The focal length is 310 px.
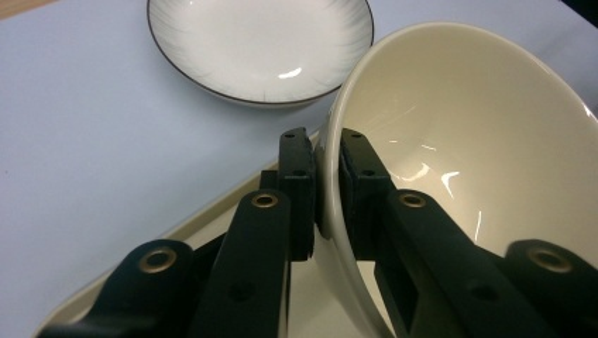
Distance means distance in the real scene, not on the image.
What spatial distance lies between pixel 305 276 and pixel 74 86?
224 mm

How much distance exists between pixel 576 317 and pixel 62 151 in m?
0.27

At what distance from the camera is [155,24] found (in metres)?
0.23

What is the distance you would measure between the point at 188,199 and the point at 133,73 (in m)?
0.12

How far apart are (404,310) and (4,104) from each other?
29.2cm

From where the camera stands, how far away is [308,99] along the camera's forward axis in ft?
0.72

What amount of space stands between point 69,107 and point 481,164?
272 mm

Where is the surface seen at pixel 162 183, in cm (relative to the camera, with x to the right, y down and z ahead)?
(-9.6, 1.0, 21.6)

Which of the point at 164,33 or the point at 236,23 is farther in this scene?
the point at 236,23

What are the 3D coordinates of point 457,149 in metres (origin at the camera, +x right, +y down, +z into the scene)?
(0.073, -0.009, 0.141)

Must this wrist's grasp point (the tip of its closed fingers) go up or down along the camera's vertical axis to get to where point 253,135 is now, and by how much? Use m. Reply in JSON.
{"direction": "up", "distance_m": 0.021}

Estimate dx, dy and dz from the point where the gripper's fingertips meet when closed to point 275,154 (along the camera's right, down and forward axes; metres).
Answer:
(-0.023, -0.007, 0.129)

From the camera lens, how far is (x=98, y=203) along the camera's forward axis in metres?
0.20

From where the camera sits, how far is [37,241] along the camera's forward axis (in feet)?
0.62

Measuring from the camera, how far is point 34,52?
238 millimetres

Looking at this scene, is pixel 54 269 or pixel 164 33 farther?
pixel 164 33

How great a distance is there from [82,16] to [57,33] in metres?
0.03

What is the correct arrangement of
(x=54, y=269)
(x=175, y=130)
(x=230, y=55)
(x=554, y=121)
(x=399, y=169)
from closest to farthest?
(x=554, y=121) < (x=399, y=169) < (x=54, y=269) < (x=175, y=130) < (x=230, y=55)

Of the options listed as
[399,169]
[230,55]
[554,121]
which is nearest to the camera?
[554,121]

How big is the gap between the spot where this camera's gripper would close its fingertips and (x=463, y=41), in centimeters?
6.7

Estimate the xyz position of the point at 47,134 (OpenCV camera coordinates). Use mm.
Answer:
(-180, -25, 216)

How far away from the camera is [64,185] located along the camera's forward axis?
0.20 m

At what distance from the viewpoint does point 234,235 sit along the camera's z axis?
0.197 feet

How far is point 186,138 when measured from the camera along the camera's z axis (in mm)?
231

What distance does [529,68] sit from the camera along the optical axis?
11.1cm

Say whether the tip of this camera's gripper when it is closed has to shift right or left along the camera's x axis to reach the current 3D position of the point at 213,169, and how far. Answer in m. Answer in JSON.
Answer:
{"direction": "left", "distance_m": 0.067}

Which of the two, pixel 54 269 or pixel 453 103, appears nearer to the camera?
pixel 453 103
